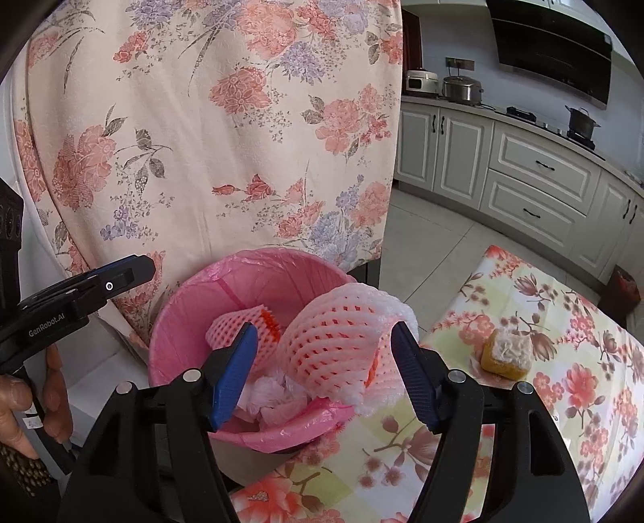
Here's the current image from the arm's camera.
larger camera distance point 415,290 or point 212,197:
point 415,290
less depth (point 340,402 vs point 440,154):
point 340,402
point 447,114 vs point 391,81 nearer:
point 391,81
